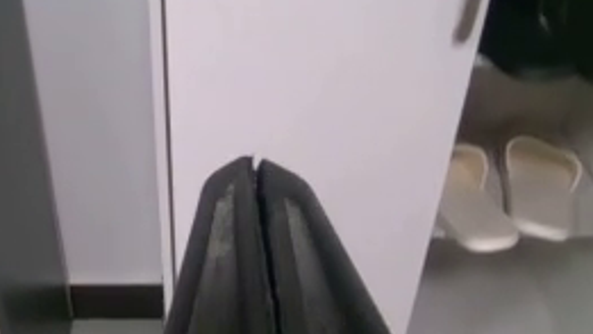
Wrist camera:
### Which vertical edge of the picture, right or left, is furthest from the white slipper at (544, 164)? Answer in JSON.
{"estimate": "left"}

### If this photo were rotated 180 degrees, which side would the white slipper at (544, 164) be on, left or right? Answer in JSON.
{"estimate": "left"}

